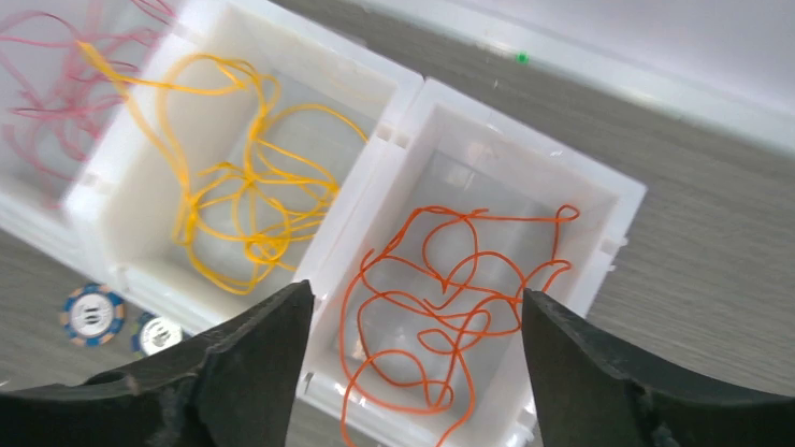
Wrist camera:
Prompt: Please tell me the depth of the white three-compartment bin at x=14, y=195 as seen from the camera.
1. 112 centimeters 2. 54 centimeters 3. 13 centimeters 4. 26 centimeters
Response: 4.

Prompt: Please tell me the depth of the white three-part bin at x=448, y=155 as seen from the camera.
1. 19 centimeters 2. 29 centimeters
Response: 2.

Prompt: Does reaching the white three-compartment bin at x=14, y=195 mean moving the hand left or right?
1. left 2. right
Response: 1.

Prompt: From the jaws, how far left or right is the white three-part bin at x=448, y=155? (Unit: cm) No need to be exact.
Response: Right 2 centimeters

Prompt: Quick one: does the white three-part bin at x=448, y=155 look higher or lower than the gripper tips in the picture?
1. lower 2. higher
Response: 2.

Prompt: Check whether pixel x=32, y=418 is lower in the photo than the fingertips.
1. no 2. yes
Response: 2.

